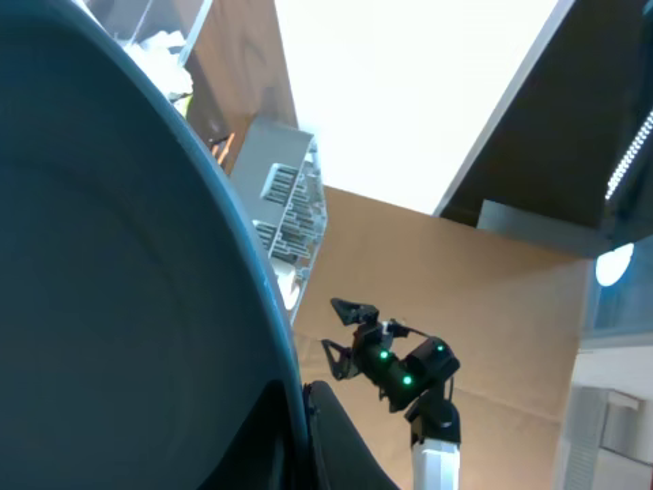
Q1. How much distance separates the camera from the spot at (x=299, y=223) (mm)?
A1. 950 mm.

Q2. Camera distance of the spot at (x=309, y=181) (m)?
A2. 0.88 m.

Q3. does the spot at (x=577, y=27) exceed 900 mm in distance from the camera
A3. Yep.

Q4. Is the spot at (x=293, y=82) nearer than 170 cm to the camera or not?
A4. Yep.

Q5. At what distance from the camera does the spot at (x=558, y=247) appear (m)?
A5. 1.37 m.

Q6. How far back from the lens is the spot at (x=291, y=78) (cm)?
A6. 83 cm.

